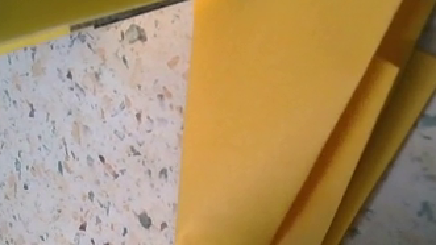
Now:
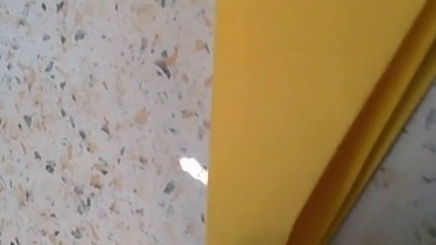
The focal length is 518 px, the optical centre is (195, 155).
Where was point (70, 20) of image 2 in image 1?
out of view
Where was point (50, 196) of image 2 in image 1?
out of view
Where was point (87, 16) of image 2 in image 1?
out of view
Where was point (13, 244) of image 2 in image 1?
out of view
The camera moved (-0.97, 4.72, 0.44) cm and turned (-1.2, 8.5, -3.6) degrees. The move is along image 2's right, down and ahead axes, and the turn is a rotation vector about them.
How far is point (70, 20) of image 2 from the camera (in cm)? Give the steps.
In image 1: out of view, so can't triangulate
Depth ≈ 10.6 cm
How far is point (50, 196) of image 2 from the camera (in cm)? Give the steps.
In image 1: out of view, so can't triangulate
Depth ≈ 11.7 cm
